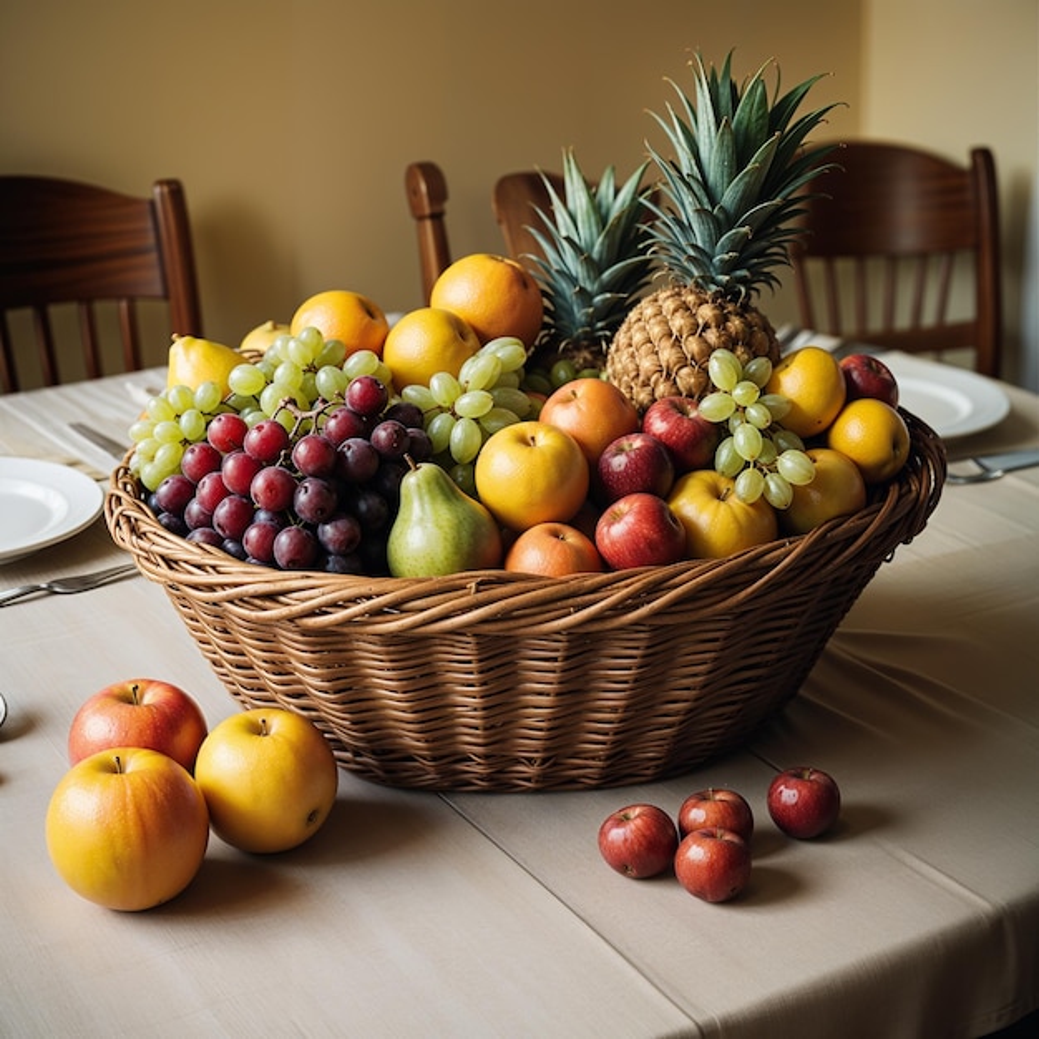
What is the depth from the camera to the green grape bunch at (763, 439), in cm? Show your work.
Edges: (719, 349), (781, 510)
Actual size across the line of sight ≈ 12.2 cm
Size in pixels = sqrt((781 - 719)^2 + (510 - 349)^2) = 173 px
Focal length ≈ 1310 px
Distance = focal length * actual size / size in pixels = 1310 * 12.2 / 173 = 92.4 cm
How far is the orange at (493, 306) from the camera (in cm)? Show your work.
Edges: (429, 302), (543, 302)
Actual size across the line of sight ≈ 9.9 cm
Size in pixels = 543 - 429 = 114 px
Distance = focal length * actual size / size in pixels = 1310 * 9.9 / 114 = 113.8 cm
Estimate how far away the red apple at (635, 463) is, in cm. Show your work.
Edges: (596, 467), (674, 467)
Actual size across the line of sight ≈ 5.4 cm
Size in pixels = 674 - 596 = 78 px
Distance = focal length * actual size / size in pixels = 1310 * 5.4 / 78 = 90.7 cm
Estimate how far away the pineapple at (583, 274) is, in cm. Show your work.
Edges: (569, 150), (562, 359)
Actual size across the line of sight ≈ 19.5 cm
Size in pixels = sqrt((569 - 562)^2 + (359 - 150)^2) = 209 px
Distance = focal length * actual size / size in pixels = 1310 * 19.5 / 209 = 122.2 cm
